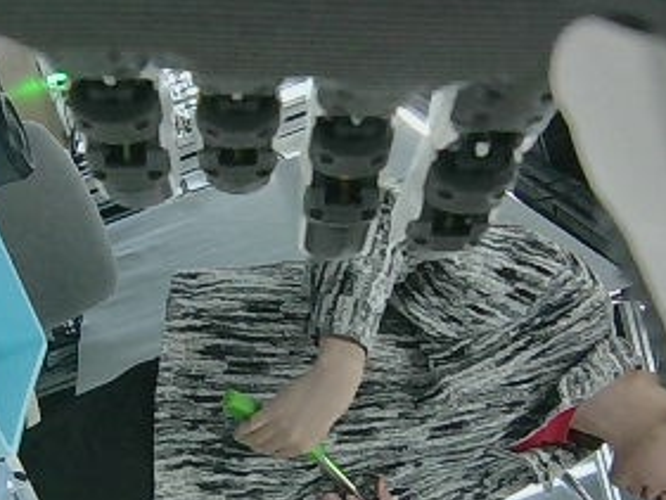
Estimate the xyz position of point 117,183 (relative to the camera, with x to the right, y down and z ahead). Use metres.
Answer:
(-0.042, -0.013, 0.211)

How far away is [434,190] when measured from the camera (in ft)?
0.64

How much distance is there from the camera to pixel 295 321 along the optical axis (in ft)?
5.16

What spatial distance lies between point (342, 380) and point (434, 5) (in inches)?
55.16

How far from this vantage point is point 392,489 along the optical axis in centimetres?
162.6

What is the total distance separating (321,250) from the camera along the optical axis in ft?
0.76

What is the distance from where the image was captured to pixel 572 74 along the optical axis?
0.09m

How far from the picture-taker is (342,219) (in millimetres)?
214

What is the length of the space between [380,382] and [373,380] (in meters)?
0.01

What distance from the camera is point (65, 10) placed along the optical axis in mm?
88

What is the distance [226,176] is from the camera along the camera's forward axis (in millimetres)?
213

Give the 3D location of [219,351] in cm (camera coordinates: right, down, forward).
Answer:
(-16.3, 14.6, 155.4)
